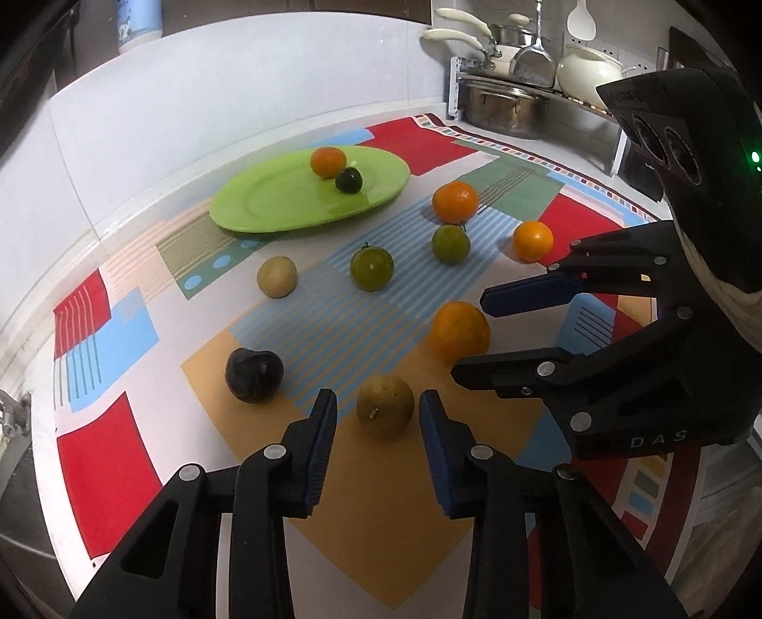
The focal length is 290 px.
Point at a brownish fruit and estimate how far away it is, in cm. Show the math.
Location: (384, 413)
Opposite edges: (355, 403), (413, 411)
Apparent size = √((413 − 355)² + (411 − 403)²) = 59 px
True size ≈ 2.5 cm
Depth = focal length × true size ÷ apparent size = 290 × 2.5 ÷ 59 = 12.3 cm
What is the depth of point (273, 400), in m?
0.14
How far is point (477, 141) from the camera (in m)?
0.43
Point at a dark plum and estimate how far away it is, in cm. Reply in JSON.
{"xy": [253, 374], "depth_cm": 13.0}
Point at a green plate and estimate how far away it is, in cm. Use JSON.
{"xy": [265, 200], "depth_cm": 28.0}
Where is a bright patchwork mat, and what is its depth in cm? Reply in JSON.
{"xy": [391, 533], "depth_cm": 10.1}
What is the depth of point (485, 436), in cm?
12.7
